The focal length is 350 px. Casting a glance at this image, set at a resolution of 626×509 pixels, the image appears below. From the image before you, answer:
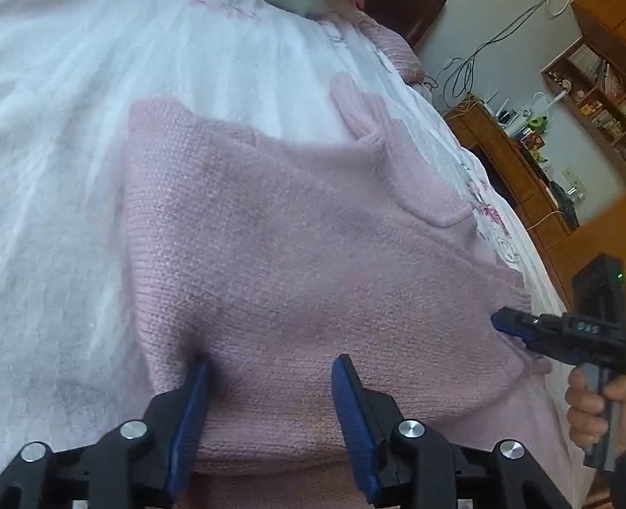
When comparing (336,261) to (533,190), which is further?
(533,190)

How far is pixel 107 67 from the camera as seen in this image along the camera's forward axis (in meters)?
0.161

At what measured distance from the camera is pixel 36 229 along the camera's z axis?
94 mm

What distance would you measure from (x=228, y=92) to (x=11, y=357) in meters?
0.219

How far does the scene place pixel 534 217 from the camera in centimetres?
173.3

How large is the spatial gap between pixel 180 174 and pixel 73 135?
60mm

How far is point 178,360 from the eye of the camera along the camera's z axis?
3.84 inches

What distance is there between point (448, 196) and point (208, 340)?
0.317 meters

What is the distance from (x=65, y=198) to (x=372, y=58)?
2.819 feet

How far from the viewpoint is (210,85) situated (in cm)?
22.0

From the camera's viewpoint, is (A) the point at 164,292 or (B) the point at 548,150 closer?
(A) the point at 164,292

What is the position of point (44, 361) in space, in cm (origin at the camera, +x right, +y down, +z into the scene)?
(-8.0, 3.2, 7.8)

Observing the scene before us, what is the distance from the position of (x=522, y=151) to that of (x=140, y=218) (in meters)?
2.452

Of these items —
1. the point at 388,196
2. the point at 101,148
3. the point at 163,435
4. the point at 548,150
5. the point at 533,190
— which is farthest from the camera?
the point at 548,150

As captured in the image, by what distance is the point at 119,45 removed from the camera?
0.181 meters

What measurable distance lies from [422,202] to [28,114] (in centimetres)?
29.8

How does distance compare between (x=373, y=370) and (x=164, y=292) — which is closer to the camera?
(x=164, y=292)

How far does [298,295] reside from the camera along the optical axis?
139 mm

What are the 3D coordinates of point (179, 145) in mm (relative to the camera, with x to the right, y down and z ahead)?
(-53, -45, 129)

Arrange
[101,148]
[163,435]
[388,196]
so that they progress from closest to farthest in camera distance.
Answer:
[163,435] → [101,148] → [388,196]

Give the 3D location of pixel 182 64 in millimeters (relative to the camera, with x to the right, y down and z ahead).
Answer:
(-91, -141, 215)

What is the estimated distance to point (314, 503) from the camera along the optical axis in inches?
4.34

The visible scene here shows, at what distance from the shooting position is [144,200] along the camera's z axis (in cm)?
11.3
